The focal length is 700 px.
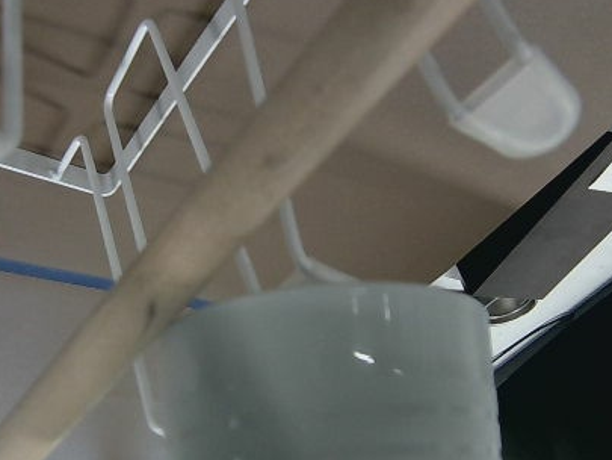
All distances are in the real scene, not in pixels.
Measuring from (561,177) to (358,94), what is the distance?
441 millimetres

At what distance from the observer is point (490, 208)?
0.436m

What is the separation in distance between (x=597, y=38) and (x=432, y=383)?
29.4cm

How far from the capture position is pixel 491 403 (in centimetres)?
12.6

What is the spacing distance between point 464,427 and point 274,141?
56 mm

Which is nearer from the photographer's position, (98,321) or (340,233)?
(98,321)

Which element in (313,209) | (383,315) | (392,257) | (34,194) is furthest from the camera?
(392,257)

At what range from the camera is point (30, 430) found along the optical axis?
0.511ft

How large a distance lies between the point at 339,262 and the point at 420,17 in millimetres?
348

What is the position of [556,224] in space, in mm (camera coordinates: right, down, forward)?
(189, -4, 534)

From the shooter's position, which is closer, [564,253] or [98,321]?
[98,321]

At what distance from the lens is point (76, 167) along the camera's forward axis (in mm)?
323

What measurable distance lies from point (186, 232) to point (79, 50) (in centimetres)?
19.0

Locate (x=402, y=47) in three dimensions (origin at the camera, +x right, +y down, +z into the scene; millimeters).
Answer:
(13, -25, 98)

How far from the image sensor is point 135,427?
0.535 metres

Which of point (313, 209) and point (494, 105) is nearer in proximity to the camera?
point (494, 105)

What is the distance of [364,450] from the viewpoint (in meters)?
0.107

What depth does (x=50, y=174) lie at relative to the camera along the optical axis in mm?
312

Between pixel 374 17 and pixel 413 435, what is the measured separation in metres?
0.063

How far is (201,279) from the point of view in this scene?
12.6 cm

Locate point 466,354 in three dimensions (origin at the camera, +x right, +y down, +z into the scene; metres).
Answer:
(0.027, 0.021, 0.120)

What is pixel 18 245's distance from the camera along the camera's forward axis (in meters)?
0.354

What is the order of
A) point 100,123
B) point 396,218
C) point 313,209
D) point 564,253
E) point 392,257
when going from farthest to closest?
1. point 564,253
2. point 392,257
3. point 396,218
4. point 313,209
5. point 100,123
